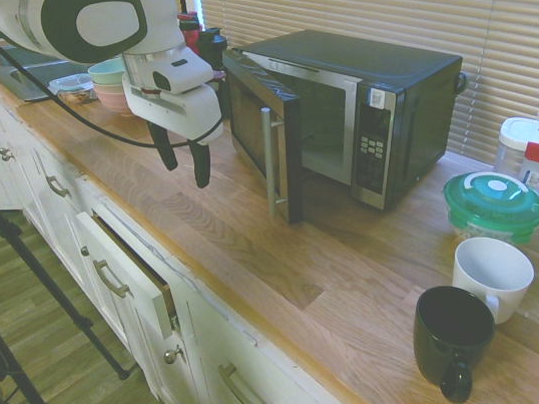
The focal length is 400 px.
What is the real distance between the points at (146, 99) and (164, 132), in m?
0.071
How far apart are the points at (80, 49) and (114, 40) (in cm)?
3.6
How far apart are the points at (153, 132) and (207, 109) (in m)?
0.166
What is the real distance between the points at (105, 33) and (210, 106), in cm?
14.9
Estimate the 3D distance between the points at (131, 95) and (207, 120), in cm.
17.2
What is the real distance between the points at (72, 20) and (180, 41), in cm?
14.4
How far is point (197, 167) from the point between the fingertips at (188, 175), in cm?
6.8
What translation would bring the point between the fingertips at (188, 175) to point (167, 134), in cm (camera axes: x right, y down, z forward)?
-3.2, -6.8, -0.9
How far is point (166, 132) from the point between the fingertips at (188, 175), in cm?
7.9
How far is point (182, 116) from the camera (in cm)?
54.9
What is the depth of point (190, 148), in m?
0.592
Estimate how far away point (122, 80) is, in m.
0.616
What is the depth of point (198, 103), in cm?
52.2
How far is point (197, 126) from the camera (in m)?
0.530
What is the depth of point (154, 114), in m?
0.599
